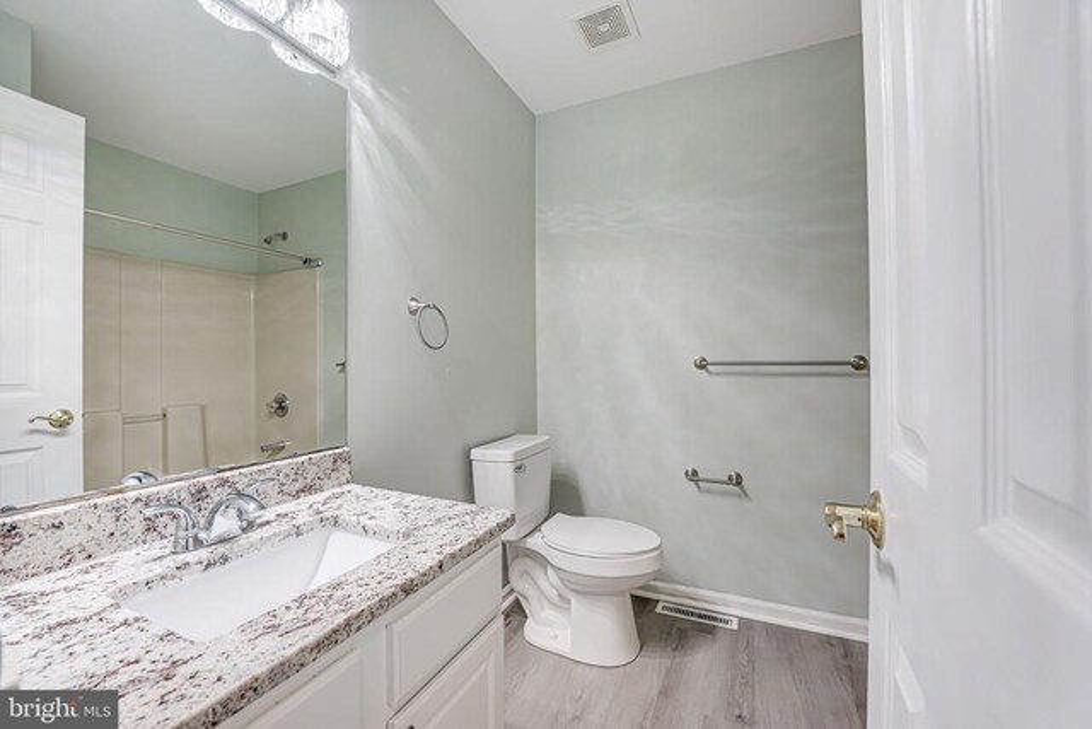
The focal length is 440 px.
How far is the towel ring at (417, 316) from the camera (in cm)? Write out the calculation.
Endpoints: (416, 297), (437, 351)
Real span ≈ 20.4 cm
Span in pixels = √((437 − 416)² + (351 − 297)²) = 58 px
Depth = focal length × real span / span in pixels = 440 × 20.4 / 58 = 154.8 cm
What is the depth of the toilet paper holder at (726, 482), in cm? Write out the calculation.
Endpoints: (684, 475), (744, 482)
Real span ≈ 27.2 cm
Span in pixels = √((744 − 684)² + (482 − 475)²) = 60 px
Depth = focal length × real span / span in pixels = 440 × 27.2 / 60 = 199.5 cm
